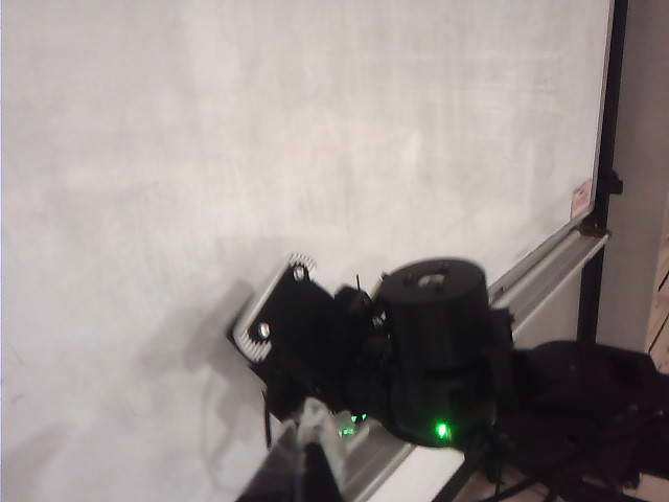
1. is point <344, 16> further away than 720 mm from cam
no
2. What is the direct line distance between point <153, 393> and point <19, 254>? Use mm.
139 mm or so.
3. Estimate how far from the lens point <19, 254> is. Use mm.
Estimated at 271 mm.
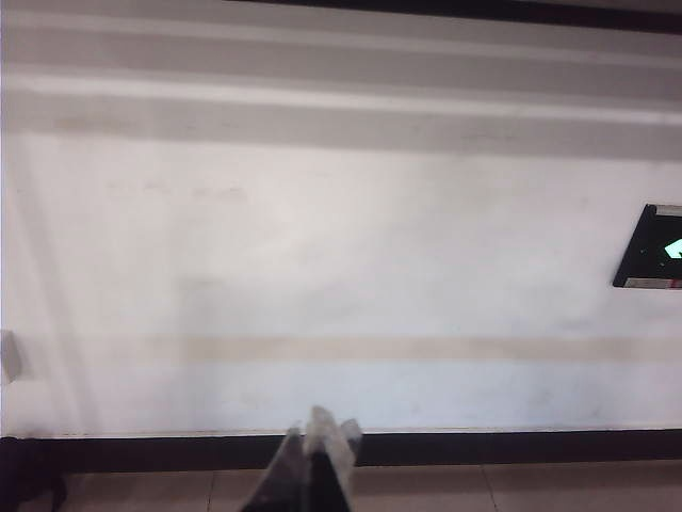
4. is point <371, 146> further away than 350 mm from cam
yes
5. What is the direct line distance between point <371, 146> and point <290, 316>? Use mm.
275 mm or so.
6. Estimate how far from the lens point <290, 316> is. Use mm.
Estimated at 711 mm.
